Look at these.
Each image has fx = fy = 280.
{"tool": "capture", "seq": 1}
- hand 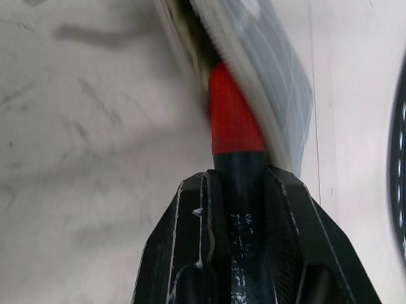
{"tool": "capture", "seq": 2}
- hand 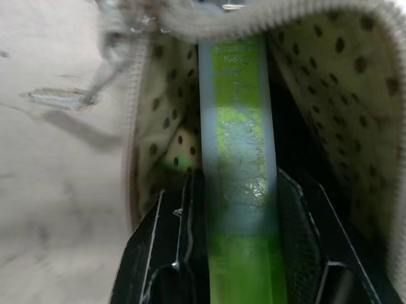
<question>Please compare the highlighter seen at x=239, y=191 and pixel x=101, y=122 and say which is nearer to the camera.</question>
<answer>The highlighter seen at x=239, y=191</answer>
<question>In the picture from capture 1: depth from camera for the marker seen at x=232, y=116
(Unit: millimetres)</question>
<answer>86 millimeters</answer>
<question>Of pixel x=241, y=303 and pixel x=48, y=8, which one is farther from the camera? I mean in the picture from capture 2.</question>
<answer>Pixel x=48, y=8</answer>
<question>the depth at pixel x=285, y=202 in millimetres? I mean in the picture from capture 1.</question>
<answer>72 millimeters</answer>
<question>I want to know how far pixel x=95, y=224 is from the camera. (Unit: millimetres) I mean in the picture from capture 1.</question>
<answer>147 millimeters</answer>
